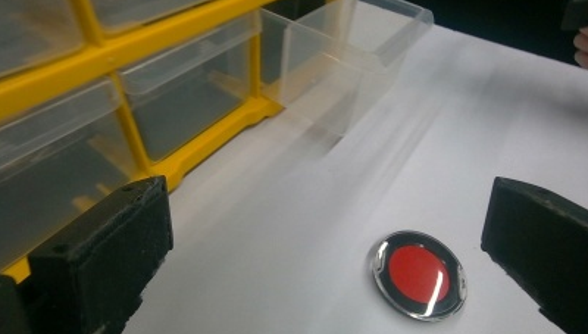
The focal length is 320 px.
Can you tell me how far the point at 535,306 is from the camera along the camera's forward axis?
0.21m

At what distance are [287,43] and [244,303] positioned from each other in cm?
18.9

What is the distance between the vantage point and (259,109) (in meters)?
0.30

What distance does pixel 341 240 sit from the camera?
23.5cm

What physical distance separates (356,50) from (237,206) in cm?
14.4

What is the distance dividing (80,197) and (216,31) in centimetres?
13.7

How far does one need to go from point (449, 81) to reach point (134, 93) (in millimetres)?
368

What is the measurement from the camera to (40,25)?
13.8 cm

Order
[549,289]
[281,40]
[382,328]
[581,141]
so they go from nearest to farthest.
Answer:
[549,289] → [382,328] → [281,40] → [581,141]

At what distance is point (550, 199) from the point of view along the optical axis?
0.07m

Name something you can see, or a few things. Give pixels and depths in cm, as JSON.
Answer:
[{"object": "disc", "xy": [418, 274], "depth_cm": 21.2}]

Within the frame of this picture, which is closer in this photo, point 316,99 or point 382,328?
point 382,328

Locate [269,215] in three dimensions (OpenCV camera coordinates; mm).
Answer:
(-19, 37, 246)

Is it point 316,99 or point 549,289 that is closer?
point 549,289

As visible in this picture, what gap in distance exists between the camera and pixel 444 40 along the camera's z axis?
1.570 ft

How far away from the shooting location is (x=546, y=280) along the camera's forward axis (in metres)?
0.07

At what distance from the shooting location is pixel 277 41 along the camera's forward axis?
0.822 feet

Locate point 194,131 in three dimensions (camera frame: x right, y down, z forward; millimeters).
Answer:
(-79, -28, 255)
